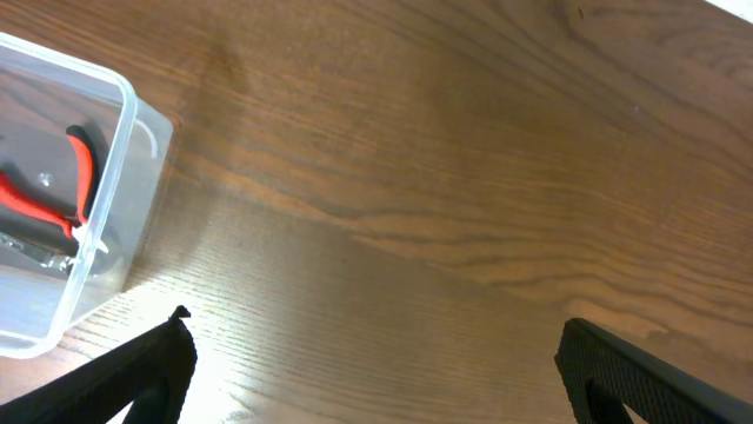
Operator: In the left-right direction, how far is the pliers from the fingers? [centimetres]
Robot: 24.8 cm left
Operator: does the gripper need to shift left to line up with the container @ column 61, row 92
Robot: yes
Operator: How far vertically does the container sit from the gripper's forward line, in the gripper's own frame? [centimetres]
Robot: 2.9 cm up
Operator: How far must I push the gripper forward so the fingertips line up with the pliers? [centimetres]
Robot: 20.5 cm
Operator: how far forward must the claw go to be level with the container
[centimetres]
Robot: 25.6 cm
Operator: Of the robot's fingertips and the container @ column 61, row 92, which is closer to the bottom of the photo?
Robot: the robot's fingertips
